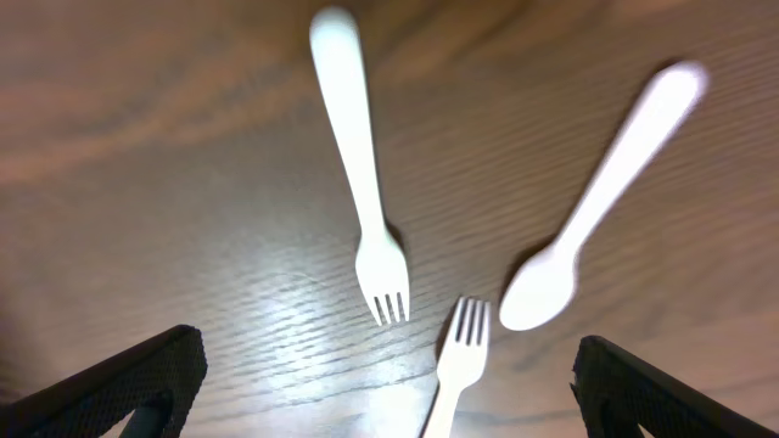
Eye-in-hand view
Q1. Which direction and how far sideways to align the fingertips with the fork at column 464, row 353, in centimeters?
A1. right: 4.4 centimeters

Q2. Determine the axial distance between the fingertips and the fork at column 464, row 353. Answer in centimeters.
A2. roughly 10.2 centimeters

